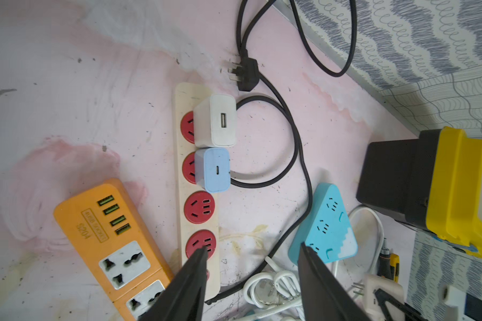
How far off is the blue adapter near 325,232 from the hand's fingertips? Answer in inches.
10.4

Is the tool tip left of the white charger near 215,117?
no

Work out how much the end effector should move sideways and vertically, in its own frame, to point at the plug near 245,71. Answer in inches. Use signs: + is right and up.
(-0.4, 2.9)

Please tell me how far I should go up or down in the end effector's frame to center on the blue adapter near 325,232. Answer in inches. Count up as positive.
-6.5

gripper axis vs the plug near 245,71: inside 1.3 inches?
no

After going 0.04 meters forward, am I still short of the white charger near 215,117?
yes

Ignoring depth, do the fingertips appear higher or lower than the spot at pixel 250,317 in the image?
higher

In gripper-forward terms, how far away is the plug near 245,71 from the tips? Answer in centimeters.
19.6

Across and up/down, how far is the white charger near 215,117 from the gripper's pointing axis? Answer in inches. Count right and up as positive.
(-1.3, 1.8)

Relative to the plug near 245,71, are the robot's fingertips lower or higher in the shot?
lower

